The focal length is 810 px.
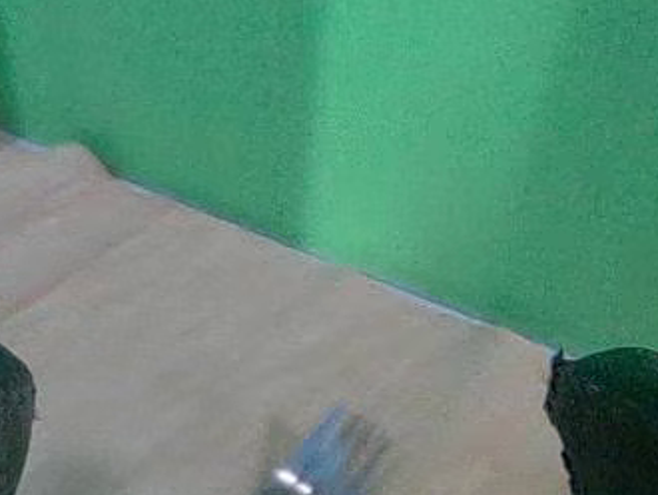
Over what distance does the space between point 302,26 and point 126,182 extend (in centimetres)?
12.5

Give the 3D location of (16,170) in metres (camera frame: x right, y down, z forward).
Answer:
(-0.150, -0.037, 0.377)

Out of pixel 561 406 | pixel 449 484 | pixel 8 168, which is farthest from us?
pixel 8 168

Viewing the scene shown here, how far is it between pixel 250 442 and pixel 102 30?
197mm

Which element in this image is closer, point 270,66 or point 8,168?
point 270,66

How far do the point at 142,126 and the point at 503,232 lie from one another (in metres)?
0.167

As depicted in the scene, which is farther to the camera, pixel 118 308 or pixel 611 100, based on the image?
pixel 118 308

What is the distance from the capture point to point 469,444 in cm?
25.3

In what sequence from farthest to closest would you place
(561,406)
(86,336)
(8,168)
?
(8,168) → (86,336) → (561,406)

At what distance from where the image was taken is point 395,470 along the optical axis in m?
0.242

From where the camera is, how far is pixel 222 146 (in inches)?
13.33

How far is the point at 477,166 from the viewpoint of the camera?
0.283m

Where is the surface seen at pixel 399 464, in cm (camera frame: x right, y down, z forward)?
(2.1, 6.6, 24.5)

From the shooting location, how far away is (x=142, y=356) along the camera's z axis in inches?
10.95

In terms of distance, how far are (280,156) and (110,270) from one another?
0.082 meters

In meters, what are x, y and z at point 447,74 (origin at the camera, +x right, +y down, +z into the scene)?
(0.038, -0.056, 0.275)

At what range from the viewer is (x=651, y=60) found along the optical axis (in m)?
0.241

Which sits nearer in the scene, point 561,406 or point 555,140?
point 561,406

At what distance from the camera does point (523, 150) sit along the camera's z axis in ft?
0.890

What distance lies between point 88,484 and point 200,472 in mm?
34

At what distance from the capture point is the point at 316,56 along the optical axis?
0.979ft

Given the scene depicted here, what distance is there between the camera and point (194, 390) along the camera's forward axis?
0.266 metres
